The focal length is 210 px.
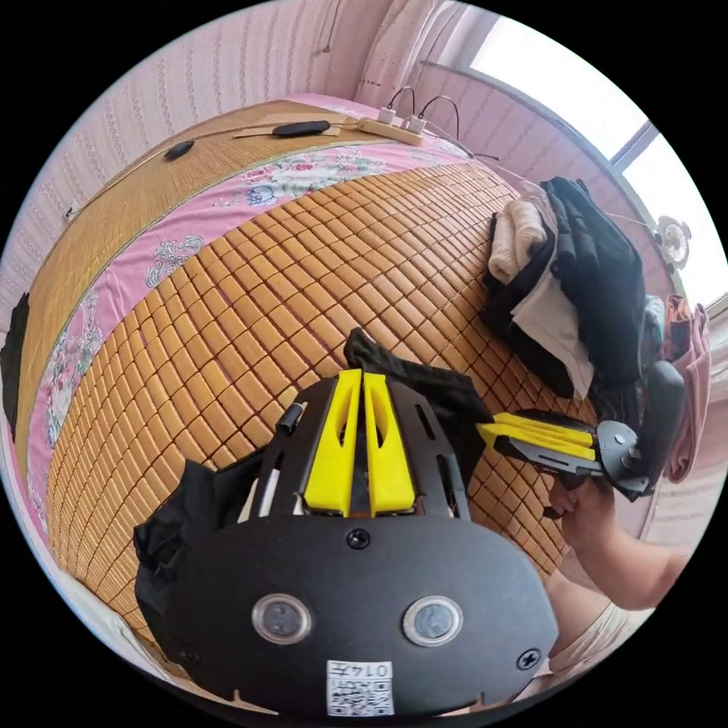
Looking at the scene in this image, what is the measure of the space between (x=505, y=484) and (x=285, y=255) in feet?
1.330

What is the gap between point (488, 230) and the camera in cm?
34.0

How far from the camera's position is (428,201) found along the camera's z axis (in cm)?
32.0

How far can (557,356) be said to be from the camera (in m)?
0.212

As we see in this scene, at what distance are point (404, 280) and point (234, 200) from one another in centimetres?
31.3

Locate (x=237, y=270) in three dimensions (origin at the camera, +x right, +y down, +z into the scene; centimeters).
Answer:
(-15.8, -12.6, 21.9)

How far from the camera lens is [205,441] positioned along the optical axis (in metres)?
0.173

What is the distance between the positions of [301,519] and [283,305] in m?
0.219

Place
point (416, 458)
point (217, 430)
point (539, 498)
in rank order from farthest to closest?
point (539, 498)
point (217, 430)
point (416, 458)

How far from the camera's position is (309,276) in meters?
0.236

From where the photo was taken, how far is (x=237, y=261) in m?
0.221

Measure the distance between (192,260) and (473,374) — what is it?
407mm

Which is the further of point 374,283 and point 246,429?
point 374,283

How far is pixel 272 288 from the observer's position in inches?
8.81

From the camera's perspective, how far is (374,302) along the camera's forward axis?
0.245 m

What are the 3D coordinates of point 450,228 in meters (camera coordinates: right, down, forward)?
(0.150, -0.254, 0.310)

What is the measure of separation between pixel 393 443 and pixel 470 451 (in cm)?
18.4

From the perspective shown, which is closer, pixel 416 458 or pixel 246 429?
pixel 416 458

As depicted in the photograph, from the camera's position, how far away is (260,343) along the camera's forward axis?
208mm

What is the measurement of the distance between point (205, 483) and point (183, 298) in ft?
0.705

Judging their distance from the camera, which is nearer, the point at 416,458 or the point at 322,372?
the point at 416,458

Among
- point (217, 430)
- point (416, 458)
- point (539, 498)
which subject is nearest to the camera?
point (416, 458)

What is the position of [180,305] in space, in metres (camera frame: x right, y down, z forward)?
(-0.226, -0.081, 0.195)
